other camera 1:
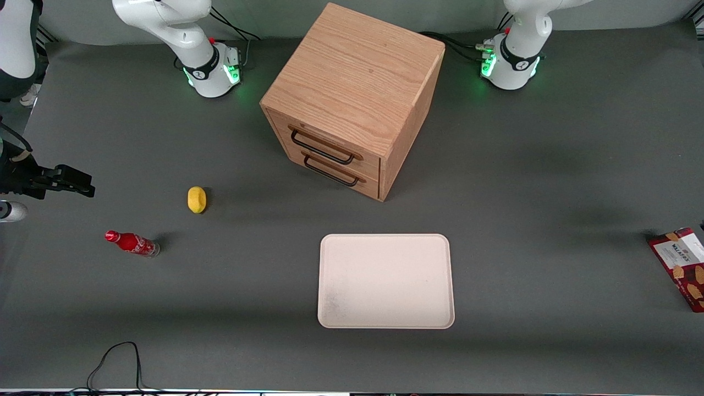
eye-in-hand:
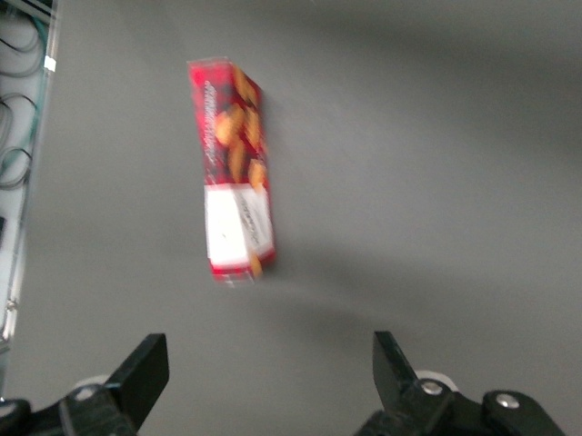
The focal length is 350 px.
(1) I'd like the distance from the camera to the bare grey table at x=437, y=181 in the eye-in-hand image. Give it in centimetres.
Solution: 40.7 cm.
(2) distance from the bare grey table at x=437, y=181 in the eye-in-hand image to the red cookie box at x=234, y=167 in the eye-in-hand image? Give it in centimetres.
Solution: 23.3 cm.
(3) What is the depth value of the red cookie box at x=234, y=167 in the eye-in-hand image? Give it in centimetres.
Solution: 35.8 cm.
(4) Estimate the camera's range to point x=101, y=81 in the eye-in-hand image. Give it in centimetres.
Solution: 45.5 cm.
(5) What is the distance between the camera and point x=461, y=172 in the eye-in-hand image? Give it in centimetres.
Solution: 40.2 cm.
